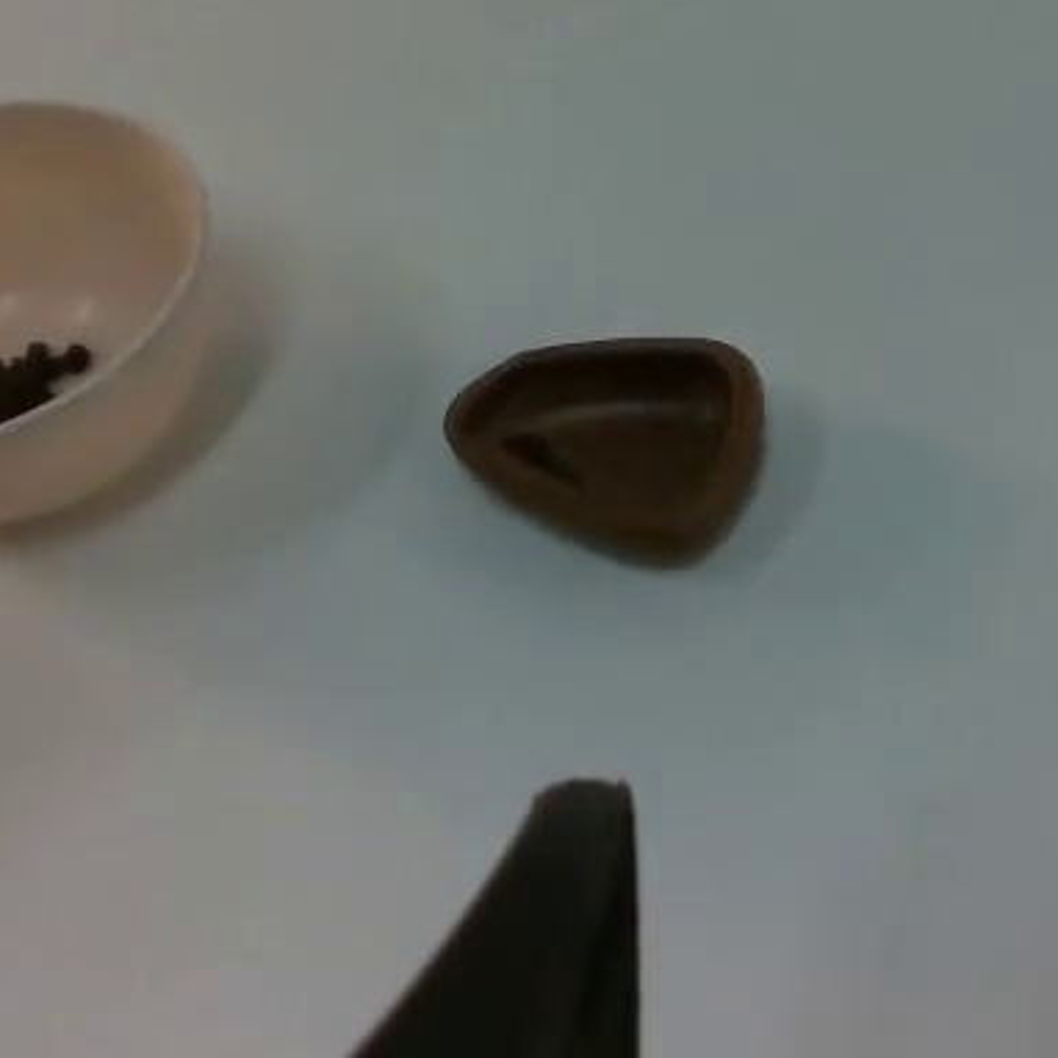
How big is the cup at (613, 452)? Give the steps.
True size ≈ 9.1 cm
Edge pixels: (452, 452), (763, 452)
Size in pixels = 763 - 452 = 311 px
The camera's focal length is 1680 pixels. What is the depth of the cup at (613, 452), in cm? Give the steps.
Depth = focal length * true size / size in pixels = 1680 * 9.1 / 311 = 49.2 cm
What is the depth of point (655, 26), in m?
0.646
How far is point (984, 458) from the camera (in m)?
0.493
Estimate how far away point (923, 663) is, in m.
0.449
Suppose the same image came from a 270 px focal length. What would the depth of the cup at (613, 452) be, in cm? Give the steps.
Depth = focal length * true size / size in pixels = 270 * 9.1 / 311 = 7.9 cm
